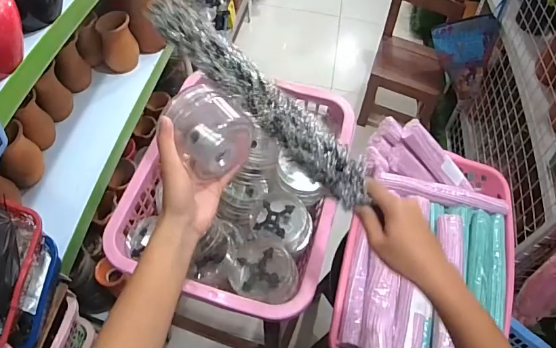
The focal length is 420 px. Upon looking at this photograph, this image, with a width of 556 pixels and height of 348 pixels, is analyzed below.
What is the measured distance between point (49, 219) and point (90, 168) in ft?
0.545

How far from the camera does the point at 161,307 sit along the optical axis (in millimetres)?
381

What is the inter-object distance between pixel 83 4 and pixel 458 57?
1.210m

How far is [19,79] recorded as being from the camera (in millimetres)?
564

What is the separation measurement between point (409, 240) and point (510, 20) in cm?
119.4

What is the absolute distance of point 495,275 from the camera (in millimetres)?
662

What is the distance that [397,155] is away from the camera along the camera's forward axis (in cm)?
73.5

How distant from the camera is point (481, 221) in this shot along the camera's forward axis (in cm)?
70.6

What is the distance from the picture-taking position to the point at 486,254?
26.24 inches

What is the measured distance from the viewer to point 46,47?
612 millimetres

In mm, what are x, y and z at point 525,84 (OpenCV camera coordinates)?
(771, -246, 1089)

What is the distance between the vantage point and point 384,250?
0.409 meters

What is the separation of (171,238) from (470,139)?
4.695 feet

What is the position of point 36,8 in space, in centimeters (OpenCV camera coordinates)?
(-40.5, -27.7, 57.7)

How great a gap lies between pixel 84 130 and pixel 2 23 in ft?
1.812

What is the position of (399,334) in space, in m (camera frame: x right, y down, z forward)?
(0.188, 0.243, 0.578)

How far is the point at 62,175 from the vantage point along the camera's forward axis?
3.017 feet

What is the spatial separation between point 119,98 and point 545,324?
1.374m
